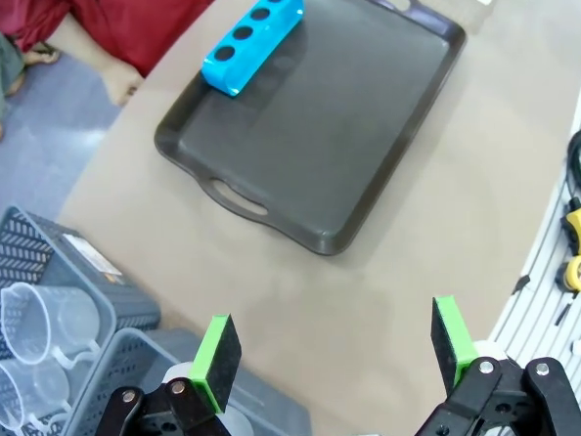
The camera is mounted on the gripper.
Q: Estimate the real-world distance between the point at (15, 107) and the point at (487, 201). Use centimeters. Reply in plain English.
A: The estimated distance from the point at (487, 201) to the point at (15, 107) is 240.0 centimeters.
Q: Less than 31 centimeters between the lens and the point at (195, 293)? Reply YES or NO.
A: NO.
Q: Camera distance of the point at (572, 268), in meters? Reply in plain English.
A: The point at (572, 268) sits 0.465 meters from the camera.
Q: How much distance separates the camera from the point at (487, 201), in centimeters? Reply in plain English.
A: Looking through the camera, the point at (487, 201) is about 40.9 centimeters away.
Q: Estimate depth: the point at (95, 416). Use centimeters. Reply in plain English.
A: Measured from the camera, the point at (95, 416) is 31.5 centimeters away.
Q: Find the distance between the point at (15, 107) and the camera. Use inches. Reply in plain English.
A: The point at (15, 107) appears at a camera distance of 64.4 inches.
